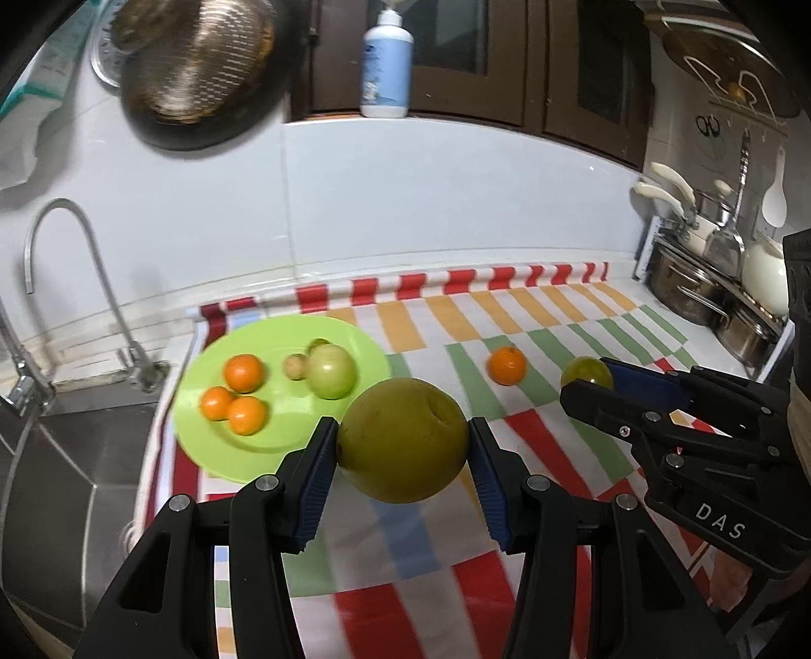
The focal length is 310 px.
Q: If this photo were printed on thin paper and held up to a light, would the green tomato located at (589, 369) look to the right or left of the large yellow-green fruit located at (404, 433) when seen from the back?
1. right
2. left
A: 2.
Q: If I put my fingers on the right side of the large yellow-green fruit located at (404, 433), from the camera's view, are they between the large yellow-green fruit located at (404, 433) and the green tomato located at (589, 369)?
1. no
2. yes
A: 2.
